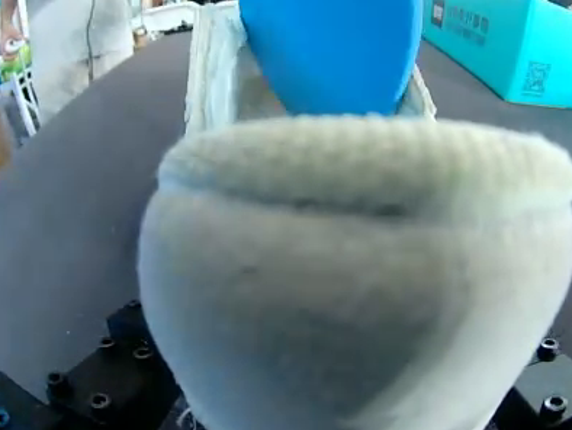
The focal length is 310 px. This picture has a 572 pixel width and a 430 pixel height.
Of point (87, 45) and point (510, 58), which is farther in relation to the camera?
point (87, 45)

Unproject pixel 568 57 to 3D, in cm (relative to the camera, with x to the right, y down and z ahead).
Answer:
(34.8, -18.8, 21.8)

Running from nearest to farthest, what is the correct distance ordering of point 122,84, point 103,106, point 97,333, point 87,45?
1. point 97,333
2. point 103,106
3. point 122,84
4. point 87,45

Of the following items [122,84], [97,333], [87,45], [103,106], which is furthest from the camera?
[87,45]

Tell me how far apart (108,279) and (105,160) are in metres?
0.141

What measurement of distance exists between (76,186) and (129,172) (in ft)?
0.189

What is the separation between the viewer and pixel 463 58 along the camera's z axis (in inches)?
14.27

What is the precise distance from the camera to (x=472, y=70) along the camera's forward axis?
1.127ft

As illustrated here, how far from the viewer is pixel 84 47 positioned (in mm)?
629

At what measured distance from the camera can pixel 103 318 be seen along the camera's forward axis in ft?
0.451

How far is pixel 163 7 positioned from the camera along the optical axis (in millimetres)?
1345

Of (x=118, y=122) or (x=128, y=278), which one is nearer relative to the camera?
(x=128, y=278)

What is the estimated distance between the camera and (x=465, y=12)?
1.066 ft

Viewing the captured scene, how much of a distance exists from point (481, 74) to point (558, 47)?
12.5cm

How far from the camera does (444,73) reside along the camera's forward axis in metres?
0.350

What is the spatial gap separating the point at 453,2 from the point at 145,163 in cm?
49.7

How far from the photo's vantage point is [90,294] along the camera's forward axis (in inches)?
5.86

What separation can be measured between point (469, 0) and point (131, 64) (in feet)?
2.007

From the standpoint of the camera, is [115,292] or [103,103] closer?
[115,292]

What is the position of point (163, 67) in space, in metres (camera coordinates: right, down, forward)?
(-0.216, -0.239, 0.446)

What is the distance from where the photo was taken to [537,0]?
181mm

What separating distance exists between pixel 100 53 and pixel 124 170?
28.56 inches

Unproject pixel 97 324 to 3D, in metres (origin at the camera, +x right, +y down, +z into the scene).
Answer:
(-0.102, 0.061, 0.135)
